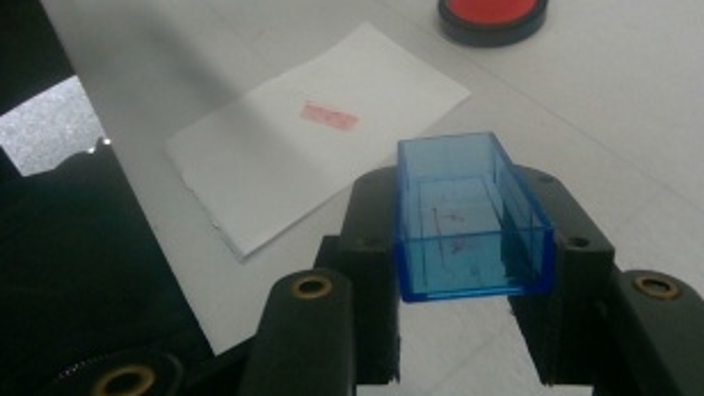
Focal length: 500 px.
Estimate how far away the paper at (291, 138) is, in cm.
29.1
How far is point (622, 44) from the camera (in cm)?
28.7
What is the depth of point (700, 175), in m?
0.227
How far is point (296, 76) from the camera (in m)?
0.313
